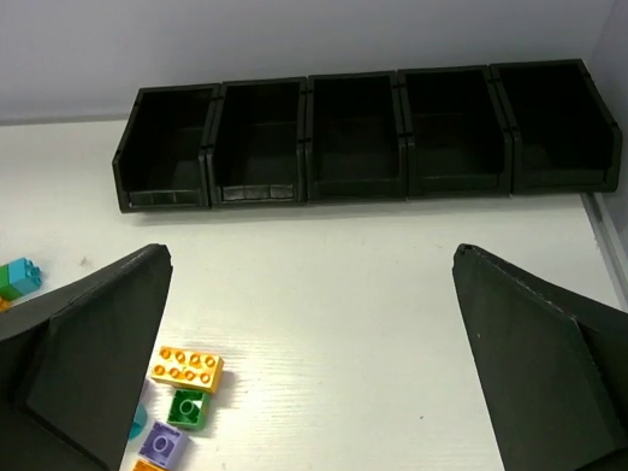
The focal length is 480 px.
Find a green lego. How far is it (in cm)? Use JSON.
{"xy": [190, 404], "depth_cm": 45.8}
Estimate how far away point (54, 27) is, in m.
0.660
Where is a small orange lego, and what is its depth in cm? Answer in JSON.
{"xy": [177, 368], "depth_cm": 45.9}
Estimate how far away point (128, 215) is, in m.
0.634
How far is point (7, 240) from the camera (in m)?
0.629
